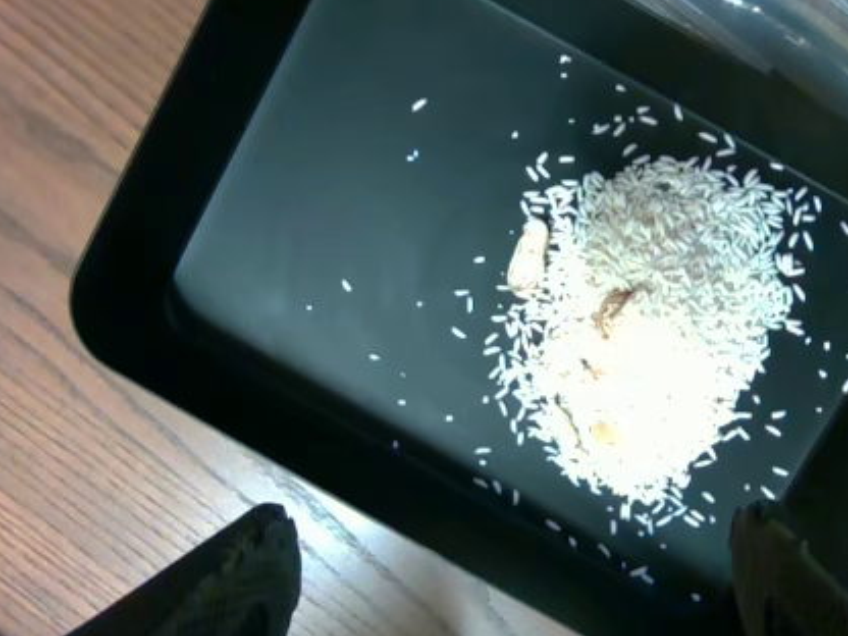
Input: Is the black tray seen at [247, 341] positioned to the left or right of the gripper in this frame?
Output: Left, judging by the image.
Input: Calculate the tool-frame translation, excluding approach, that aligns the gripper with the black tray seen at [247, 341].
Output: You'd move 102 mm to the left and 55 mm down.
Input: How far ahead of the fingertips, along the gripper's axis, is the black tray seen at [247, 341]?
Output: I'd say 154 mm.
